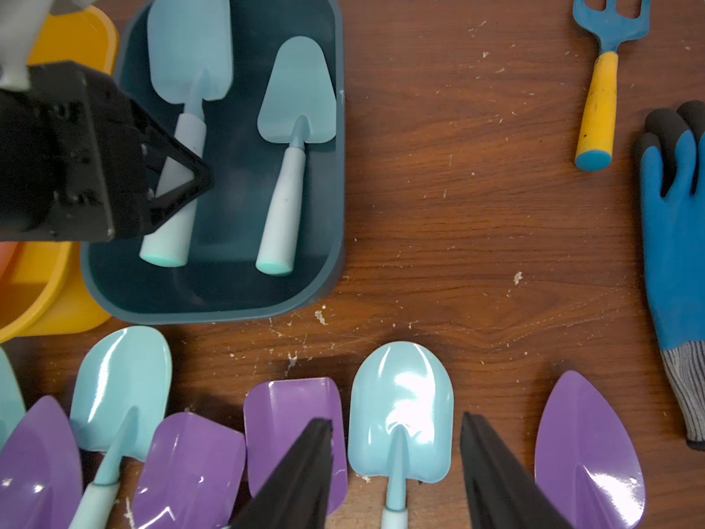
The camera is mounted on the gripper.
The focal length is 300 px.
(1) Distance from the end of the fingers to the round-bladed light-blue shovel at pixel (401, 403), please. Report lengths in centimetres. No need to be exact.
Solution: 13 centimetres
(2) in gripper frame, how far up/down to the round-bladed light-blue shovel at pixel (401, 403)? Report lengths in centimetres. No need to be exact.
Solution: down 9 centimetres
